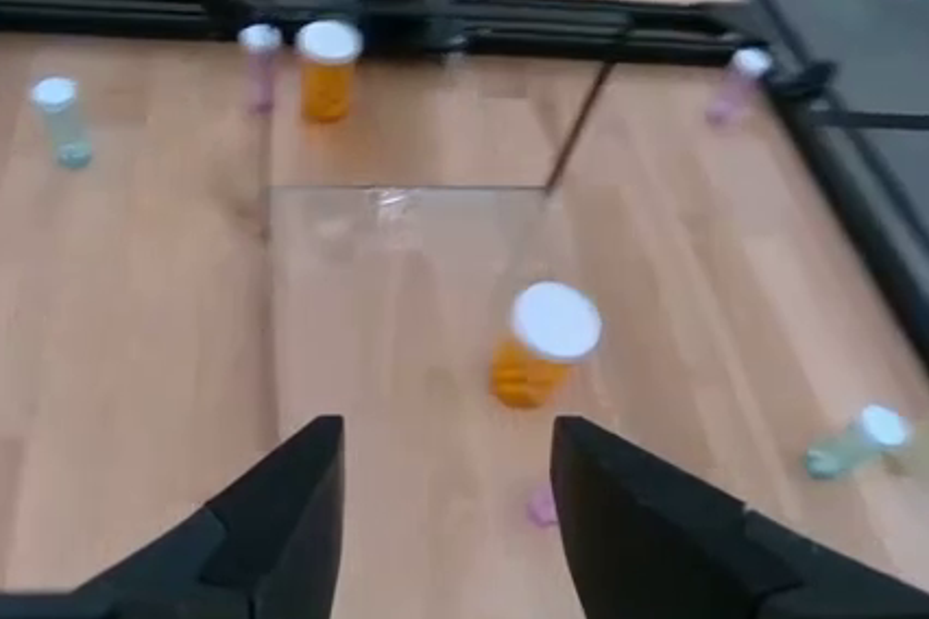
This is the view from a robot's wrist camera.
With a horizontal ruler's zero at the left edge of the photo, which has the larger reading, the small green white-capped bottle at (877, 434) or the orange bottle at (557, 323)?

The small green white-capped bottle.

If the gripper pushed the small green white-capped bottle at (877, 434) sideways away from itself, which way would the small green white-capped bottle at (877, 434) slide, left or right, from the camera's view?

Right.

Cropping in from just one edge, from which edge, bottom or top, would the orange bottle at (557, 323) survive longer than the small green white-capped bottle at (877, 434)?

Bottom.

